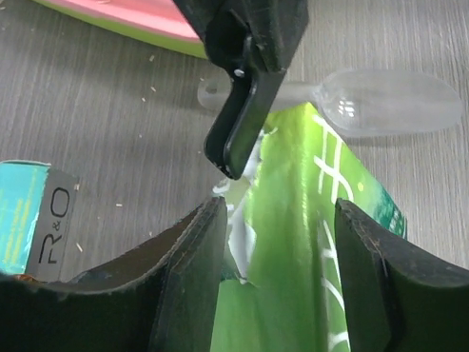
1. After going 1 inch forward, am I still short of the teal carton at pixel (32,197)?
yes
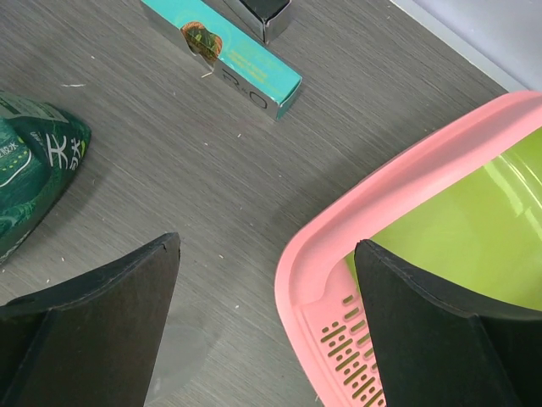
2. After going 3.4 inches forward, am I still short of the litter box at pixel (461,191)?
yes
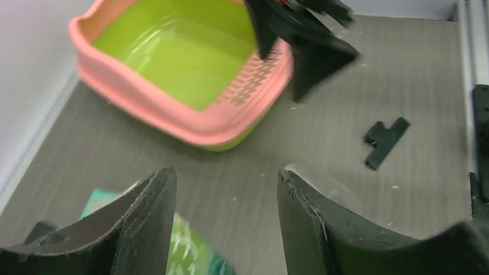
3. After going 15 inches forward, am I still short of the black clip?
no
